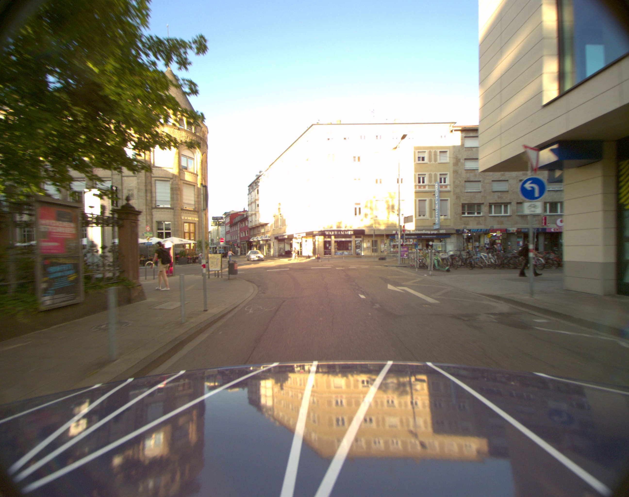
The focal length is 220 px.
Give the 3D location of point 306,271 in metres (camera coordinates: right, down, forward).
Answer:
(-0.60, 1.34, 14.17)

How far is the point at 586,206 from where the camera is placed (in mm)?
5688

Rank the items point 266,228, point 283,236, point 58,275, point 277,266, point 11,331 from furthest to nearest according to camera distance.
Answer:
1. point 266,228
2. point 283,236
3. point 277,266
4. point 58,275
5. point 11,331

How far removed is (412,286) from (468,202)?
1059 inches

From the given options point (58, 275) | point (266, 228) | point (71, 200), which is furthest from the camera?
point (266, 228)

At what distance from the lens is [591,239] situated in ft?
18.3

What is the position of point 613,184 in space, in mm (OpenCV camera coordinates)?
(7202, -1598, 5346)

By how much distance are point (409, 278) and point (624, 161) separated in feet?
22.6

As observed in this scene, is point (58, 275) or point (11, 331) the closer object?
point (11, 331)

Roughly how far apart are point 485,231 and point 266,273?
28.9 m

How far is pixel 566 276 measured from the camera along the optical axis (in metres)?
6.15

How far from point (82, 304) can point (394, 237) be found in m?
28.6

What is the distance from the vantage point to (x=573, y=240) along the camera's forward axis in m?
5.98

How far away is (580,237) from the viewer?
583 cm

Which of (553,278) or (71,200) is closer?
(71,200)

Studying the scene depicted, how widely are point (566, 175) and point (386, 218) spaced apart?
22989 millimetres

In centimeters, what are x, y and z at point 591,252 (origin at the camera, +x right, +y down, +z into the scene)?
(699, 2, 561)

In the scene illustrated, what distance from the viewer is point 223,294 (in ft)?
26.2

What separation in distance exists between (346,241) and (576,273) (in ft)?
93.3

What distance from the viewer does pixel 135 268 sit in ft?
19.2

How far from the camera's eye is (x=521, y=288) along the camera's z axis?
7.49m

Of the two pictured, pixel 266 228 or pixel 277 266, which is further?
pixel 266 228

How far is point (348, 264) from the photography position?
746 inches
